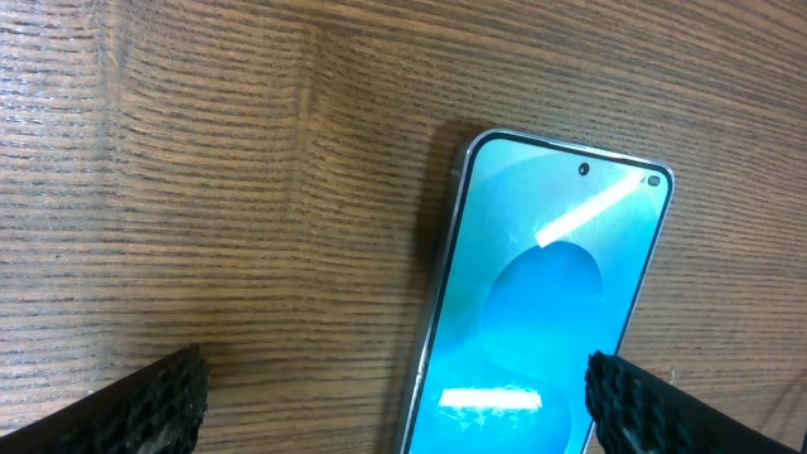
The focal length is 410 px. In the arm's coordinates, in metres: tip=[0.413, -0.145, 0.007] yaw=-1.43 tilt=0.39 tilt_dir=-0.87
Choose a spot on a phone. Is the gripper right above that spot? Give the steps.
Phone: at (561, 203)
Spot straight below the gripper: (378, 335)
Gap right in the picture ≈ 0.050 m
Gap up in the picture ≈ 0.036 m
Picture right, in the arm's axes = (cos(yaw), sin(yaw)) = (cos(-1.43), sin(-1.43)) = (0.140, -0.990)
Picture up, in the arm's axes = (-sin(yaw), cos(yaw)) = (0.990, 0.140)
Move = gap right × picture right + gap up × picture up = 0.050 × (0.140, -0.990) + 0.036 × (0.990, 0.140) = (0.043, -0.044) m
New position = tip + move = (0.413, -0.145) + (0.043, -0.044) = (0.456, -0.189) m
Distance to move = √(0.043² + (-0.044)²) = 0.062 m
Lined up (within 0.02 m)? 0.062 ≥ 0.02, so no
